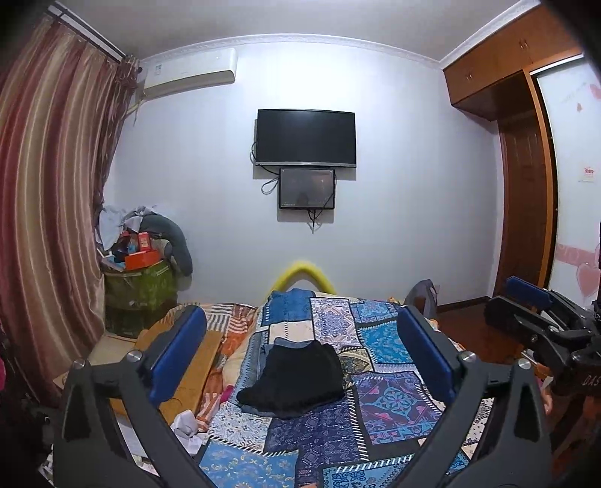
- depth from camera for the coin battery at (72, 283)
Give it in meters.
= not in the image
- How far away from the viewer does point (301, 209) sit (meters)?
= 1.67
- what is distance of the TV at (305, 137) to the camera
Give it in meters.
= 1.54
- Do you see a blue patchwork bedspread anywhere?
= yes
